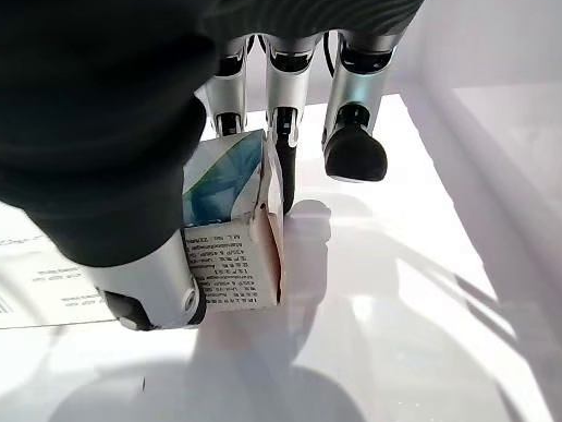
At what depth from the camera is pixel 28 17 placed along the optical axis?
0.034 meters

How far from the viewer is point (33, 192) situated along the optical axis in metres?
0.045

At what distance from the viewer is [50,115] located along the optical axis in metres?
0.038

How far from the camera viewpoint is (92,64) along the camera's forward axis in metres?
0.039

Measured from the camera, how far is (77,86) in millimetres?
39

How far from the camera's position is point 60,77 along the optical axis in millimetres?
38

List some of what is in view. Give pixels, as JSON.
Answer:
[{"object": "box", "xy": [230, 239]}]
